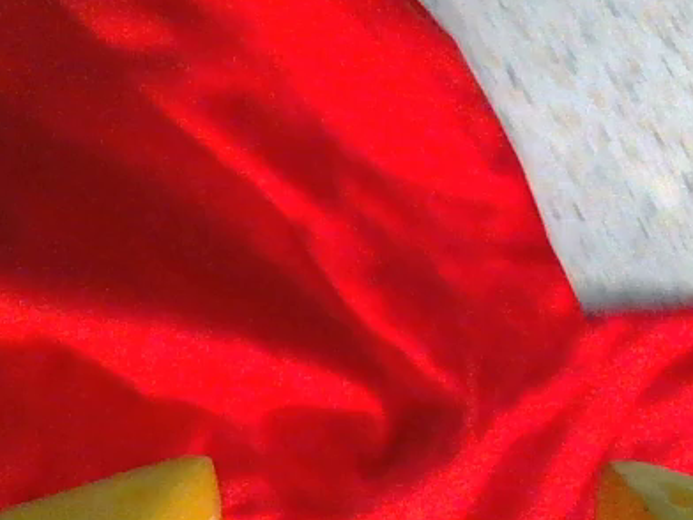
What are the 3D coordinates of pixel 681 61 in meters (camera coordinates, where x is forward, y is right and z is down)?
(0.215, 0.109, -0.065)

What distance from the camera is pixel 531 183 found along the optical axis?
0.668ft

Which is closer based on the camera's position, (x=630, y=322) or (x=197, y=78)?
(x=197, y=78)

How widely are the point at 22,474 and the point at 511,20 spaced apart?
178 mm

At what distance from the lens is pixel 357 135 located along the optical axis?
18.4cm

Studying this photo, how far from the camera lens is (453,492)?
196mm

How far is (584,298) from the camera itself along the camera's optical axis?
0.688ft

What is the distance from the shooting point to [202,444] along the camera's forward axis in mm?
179

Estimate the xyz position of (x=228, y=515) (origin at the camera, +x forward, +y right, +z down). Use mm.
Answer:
(183, -30, 66)

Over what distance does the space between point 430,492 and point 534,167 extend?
3.91 inches

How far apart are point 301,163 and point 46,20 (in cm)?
6.7

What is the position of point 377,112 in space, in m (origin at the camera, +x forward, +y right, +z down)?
(0.183, 0.008, -0.039)

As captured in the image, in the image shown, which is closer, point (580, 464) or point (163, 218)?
point (163, 218)

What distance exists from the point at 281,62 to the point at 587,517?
0.16 meters

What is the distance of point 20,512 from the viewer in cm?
7.7

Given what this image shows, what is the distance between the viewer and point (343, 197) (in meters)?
0.18

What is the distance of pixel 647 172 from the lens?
213mm

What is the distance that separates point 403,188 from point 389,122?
18 mm

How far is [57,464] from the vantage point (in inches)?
6.70

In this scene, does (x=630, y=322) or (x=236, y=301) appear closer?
(x=236, y=301)

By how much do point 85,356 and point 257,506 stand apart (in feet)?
0.20
